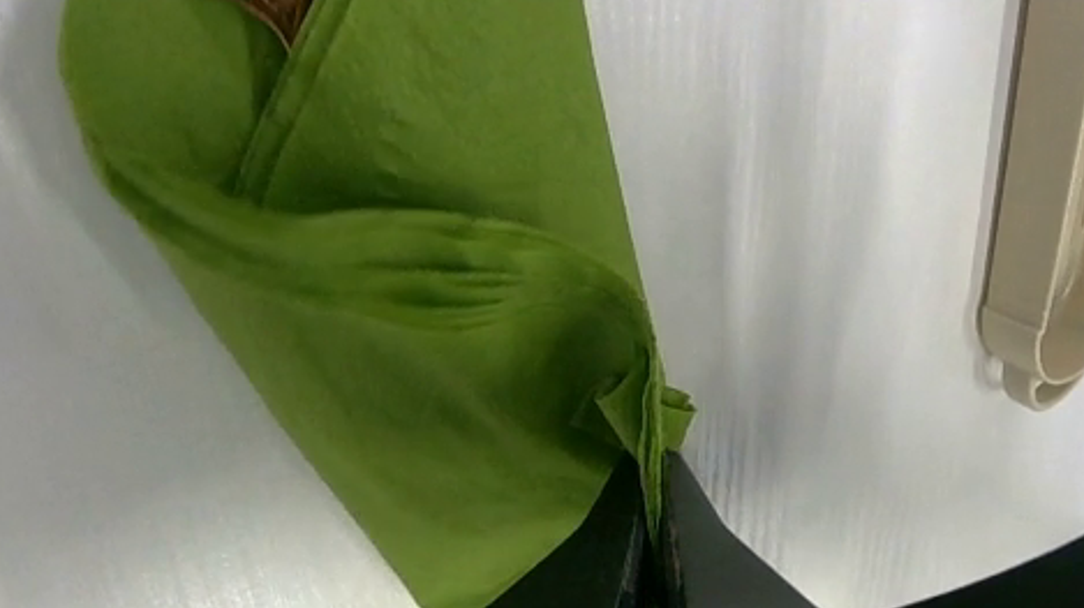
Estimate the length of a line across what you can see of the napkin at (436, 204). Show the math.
Physical size ≈ 7.2 cm
Endpoints: (173, 270), (613, 160)
Apparent size = √((613 − 173)² + (270 − 160)²) = 454 px
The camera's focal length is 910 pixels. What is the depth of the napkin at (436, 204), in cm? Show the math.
Depth = focal length × physical size / apparent size = 910 × 7.2 / 454 = 14.4 cm
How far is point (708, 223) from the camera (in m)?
0.18
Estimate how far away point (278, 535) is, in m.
0.15
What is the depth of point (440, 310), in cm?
14.2
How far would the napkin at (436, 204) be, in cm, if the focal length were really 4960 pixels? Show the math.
Depth = focal length × physical size / apparent size = 4960 × 7.2 / 454 = 78.7 cm
